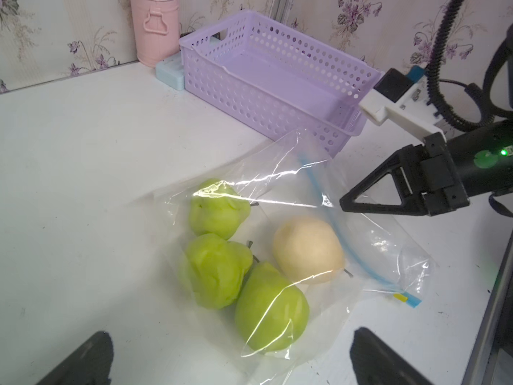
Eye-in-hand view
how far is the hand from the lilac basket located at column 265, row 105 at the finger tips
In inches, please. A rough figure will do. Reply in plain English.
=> The gap from the gripper tips to the lilac basket located at column 265, row 105 is around 15 inches.
